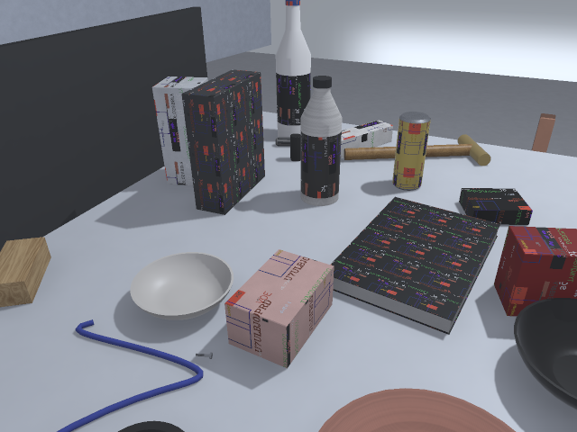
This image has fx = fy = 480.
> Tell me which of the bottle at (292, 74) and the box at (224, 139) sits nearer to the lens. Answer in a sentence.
The nearer one is the box.
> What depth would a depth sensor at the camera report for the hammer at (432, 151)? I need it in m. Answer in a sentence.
It's roughly 0.982 m from the lens.
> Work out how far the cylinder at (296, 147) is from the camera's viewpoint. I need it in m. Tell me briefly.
0.972 m or so.
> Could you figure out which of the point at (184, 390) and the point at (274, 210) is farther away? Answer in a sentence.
The point at (274, 210) is the farther one.
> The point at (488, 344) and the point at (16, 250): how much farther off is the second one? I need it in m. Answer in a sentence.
The gap is 0.110 m.
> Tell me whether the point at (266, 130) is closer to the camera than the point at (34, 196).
no
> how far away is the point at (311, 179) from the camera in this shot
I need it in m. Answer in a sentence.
The depth is 0.802 m.
